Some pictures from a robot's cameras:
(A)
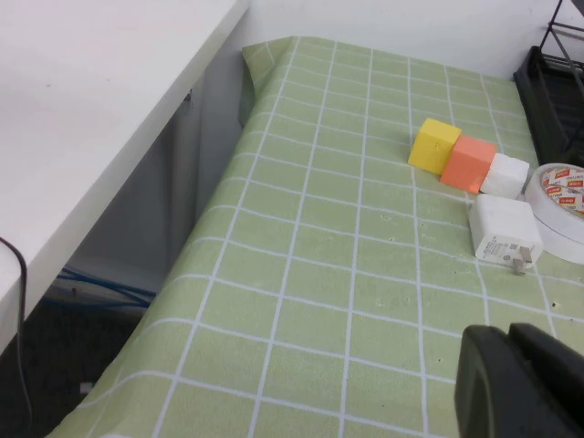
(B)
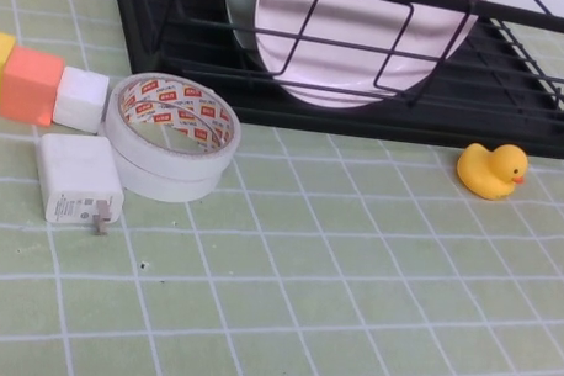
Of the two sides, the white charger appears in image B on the left.
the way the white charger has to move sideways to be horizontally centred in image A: left.
